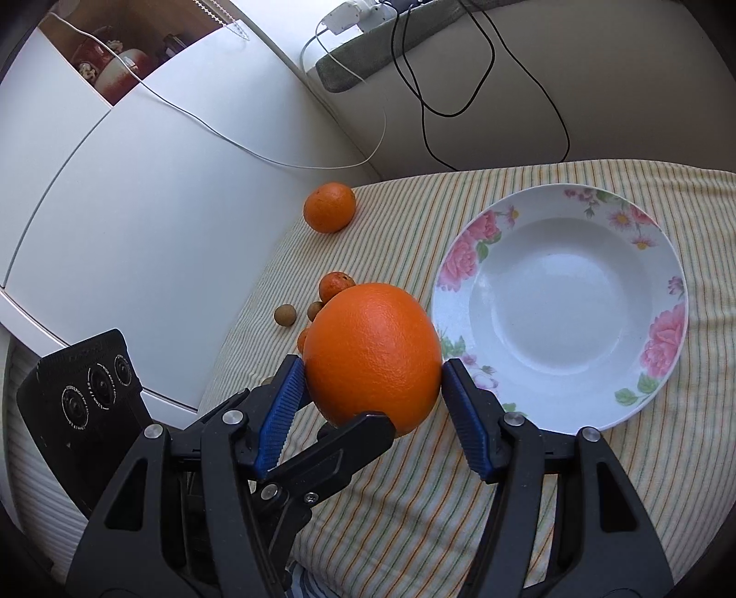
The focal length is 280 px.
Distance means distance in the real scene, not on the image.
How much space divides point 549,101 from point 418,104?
0.717ft

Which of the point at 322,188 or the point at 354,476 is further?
the point at 322,188

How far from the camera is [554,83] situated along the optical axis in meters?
0.26

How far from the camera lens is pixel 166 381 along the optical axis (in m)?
0.33

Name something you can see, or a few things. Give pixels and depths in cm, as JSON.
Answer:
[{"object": "large orange", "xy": [373, 354], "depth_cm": 9.4}, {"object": "white floral plate", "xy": [559, 304], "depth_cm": 15.7}]

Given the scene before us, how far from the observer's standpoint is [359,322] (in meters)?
0.10

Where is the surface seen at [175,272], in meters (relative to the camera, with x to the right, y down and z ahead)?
(-0.280, -0.027, 0.338)

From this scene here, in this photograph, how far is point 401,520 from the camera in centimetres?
13.9

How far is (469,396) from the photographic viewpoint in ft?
0.27

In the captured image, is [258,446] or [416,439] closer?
[258,446]

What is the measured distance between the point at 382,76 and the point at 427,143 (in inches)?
6.02

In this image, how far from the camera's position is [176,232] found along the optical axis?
33.3 cm

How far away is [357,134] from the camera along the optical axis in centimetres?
52.5

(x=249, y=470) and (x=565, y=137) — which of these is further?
(x=565, y=137)

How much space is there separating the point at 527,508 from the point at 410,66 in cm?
49.5

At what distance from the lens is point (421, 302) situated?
23.1 centimetres

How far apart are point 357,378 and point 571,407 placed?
0.11m

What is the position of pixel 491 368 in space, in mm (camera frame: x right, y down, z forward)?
(72, 46, 152)
